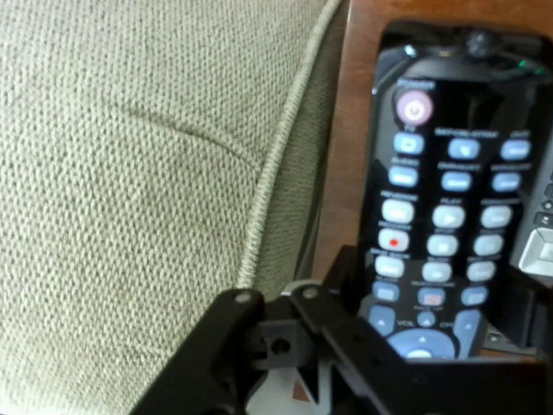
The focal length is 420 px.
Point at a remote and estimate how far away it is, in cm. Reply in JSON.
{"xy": [467, 90], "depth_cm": 10.8}
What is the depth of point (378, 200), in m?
0.125
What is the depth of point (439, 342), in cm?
14.5
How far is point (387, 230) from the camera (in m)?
0.128
